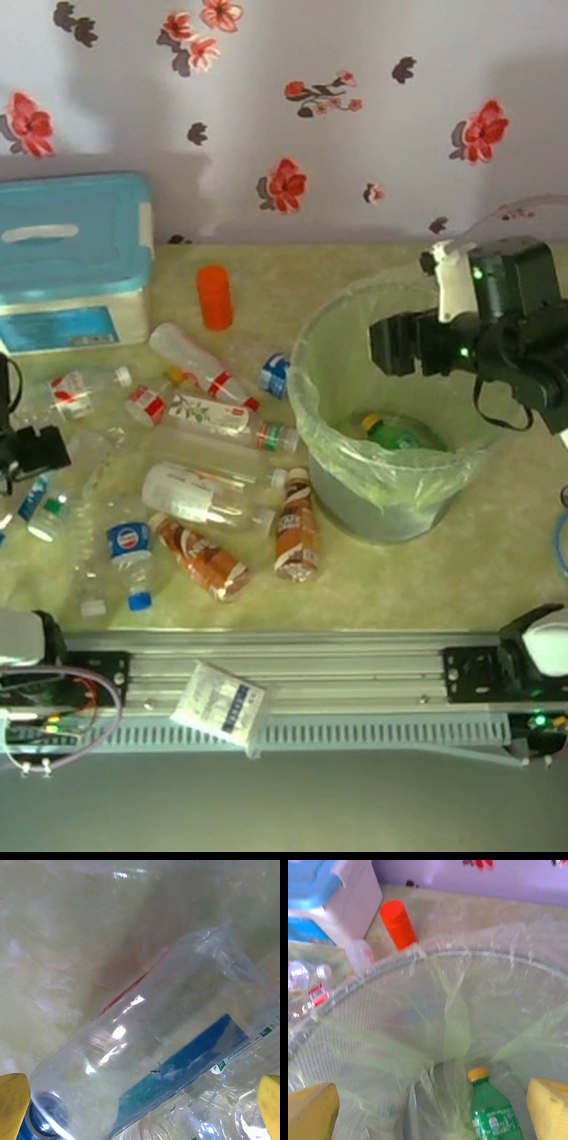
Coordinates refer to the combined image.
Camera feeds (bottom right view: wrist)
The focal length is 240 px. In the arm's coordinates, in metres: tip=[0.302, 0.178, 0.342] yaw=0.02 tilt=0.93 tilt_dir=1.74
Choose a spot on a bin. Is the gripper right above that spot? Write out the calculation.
Bin: pixel (506, 955)
Going straight down, the gripper lands at: (474, 1113)
Error right in the image ≈ 0.045 m
Error up in the image ≈ 0.091 m
Image right, in the arm's axes = (cos(yaw), sin(yaw)) = (cos(0.02), sin(0.02)) = (1.000, 0.020)
Image up, in the arm's axes = (-sin(yaw), cos(yaw)) = (-0.020, 1.000)
Move = error right · image right + error up · image up = 0.045 · (1.000, 0.020) + 0.091 · (-0.020, 1.000) = (0.043, 0.092) m
Target = tip + move = (0.302, 0.178) + (0.043, 0.092) = (0.345, 0.270) m
Length of the move = √(0.043² + 0.092²) = 0.102 m
Lined up (within 0.02 m)? 0.102 ≥ 0.02, so no
